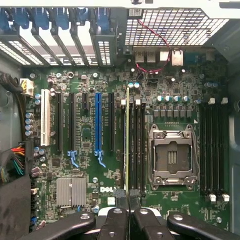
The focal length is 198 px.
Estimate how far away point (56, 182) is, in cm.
30.7
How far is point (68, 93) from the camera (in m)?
0.313
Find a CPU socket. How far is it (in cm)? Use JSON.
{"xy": [171, 157], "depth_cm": 30.8}
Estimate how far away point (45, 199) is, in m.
0.307
